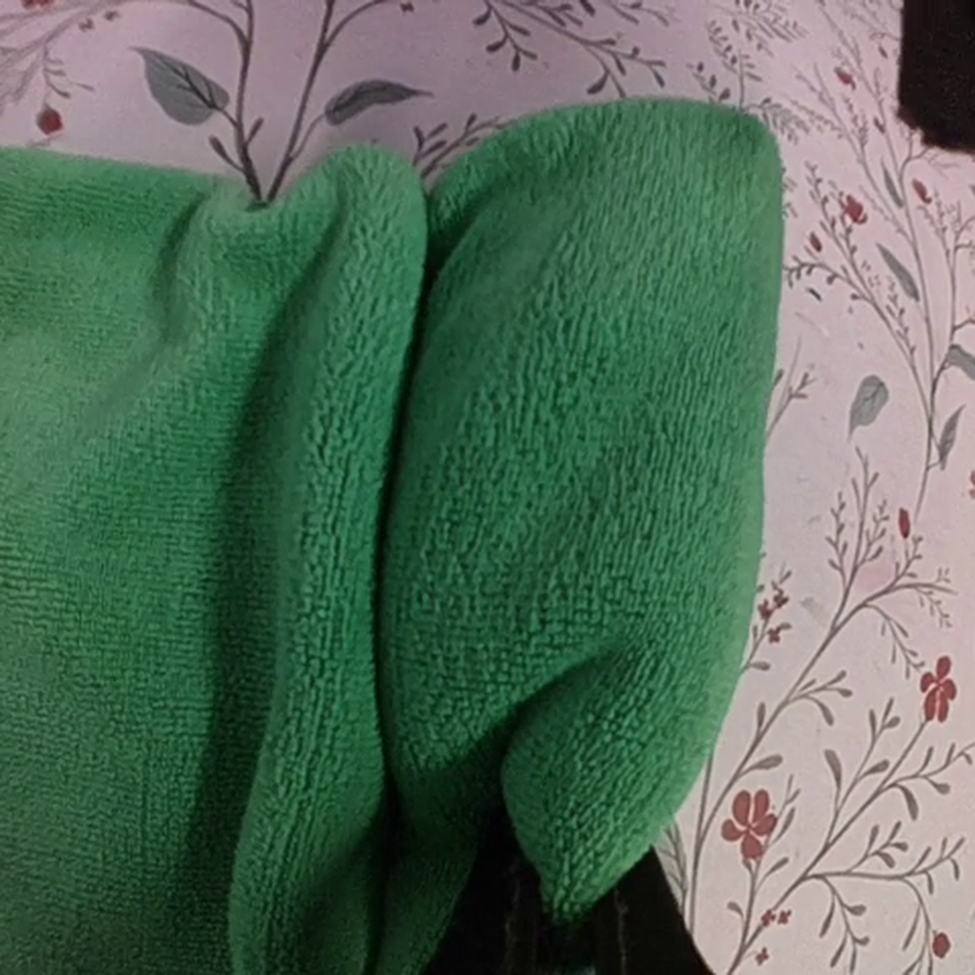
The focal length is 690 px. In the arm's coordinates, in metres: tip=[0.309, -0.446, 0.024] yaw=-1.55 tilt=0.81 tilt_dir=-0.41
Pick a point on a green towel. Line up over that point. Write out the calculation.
Green towel: pixel (238, 689)
Going straight down, the gripper lands at: (511, 798)
Error right in the picture ≈ -0.047 m
Error up in the picture ≈ 0.019 m
Picture right, in the arm's axes = (cos(yaw), sin(yaw)) = (cos(-1.55), sin(-1.55)) = (0.021, -1.000)
Picture up, in the arm's axes = (-sin(yaw), cos(yaw)) = (1.000, 0.021)
Move = error right × picture right + error up × picture up = -0.047 × (0.021, -1.000) + 0.019 × (1.000, 0.021) = (0.018, 0.047) m
Goal = tip + move = (0.309, -0.446) + (0.018, 0.047) = (0.327, -0.399) m
Distance to move = √(0.018² + 0.047²) = 0.050 m
Lined up to begin with (within 0.02 m)? 0.050 ≥ 0.02, so no
